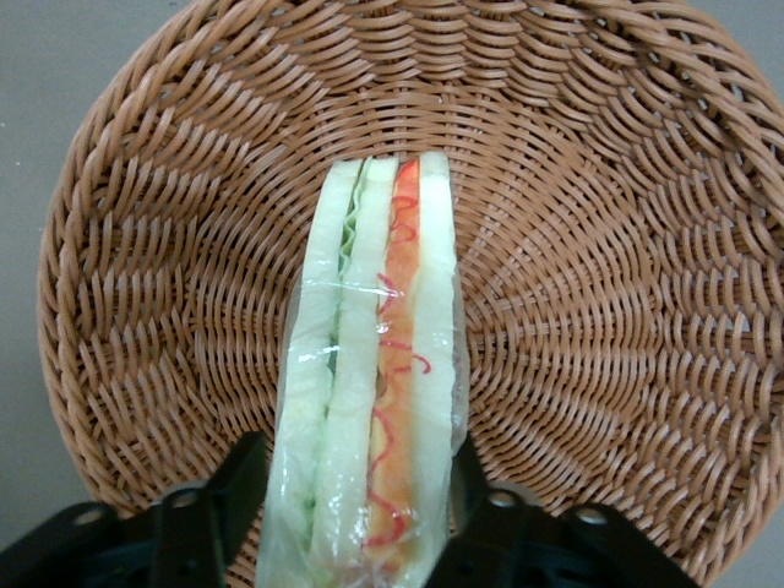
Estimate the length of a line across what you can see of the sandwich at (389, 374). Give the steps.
Physical size ≈ 5.3 cm
Edge pixels: (286, 361), (467, 385)
Size in pixels = √((467 − 286)² + (385 − 361)²) = 183 px
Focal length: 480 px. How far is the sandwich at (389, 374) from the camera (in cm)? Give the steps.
Distance = focal length × physical size ÷ size in pixels = 480 × 5.3 ÷ 183 = 13.9 cm
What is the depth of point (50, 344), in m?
0.183
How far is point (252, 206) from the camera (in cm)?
20.6
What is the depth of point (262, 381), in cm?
22.4
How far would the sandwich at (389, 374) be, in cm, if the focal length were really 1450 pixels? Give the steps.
Distance = focal length × physical size ÷ size in pixels = 1450 × 5.3 ÷ 183 = 42.0 cm
